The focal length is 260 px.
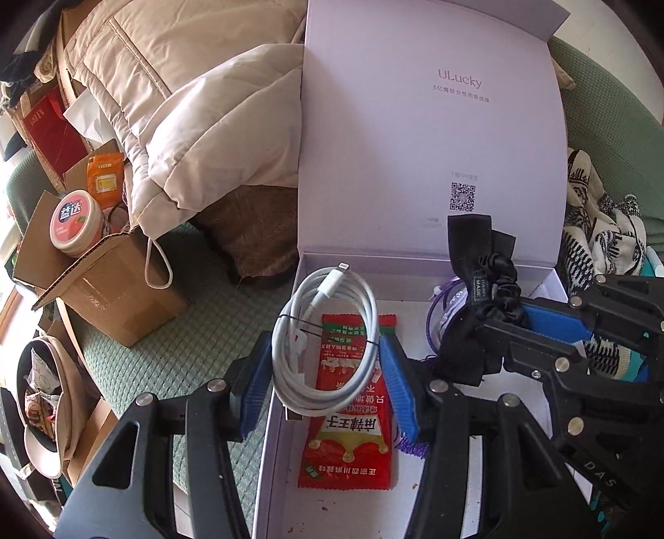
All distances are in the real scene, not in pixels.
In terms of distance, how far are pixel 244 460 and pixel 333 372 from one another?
0.096 meters

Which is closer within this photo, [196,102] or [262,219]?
[196,102]

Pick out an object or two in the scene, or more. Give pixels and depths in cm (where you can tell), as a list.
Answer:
- coiled white charging cable (326, 340)
- beige padded jacket (199, 104): 10.6 cm
- patterned knit (602, 224)
- pink-lidded tub (75, 220)
- green quilted sofa (174, 340): 19.4 cm
- cardboard box (104, 274)

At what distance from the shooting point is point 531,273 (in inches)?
6.55

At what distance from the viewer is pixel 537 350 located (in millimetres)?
78

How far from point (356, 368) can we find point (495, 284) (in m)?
0.110

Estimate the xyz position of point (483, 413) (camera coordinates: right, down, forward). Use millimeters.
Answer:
(53, 50, 64)

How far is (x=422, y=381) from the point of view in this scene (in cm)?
8.3

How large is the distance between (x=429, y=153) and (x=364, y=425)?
18.5 cm

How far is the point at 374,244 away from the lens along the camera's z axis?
0.563ft

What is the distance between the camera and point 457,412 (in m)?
0.063

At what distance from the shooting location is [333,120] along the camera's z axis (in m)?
0.148

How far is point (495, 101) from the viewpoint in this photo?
12.8 cm

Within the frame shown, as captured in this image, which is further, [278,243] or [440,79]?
[278,243]

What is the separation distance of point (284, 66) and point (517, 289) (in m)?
0.190

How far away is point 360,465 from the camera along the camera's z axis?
13.0cm

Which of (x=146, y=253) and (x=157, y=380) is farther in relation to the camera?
(x=157, y=380)

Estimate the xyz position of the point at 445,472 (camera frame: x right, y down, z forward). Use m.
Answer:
(0.029, 0.050, 0.042)
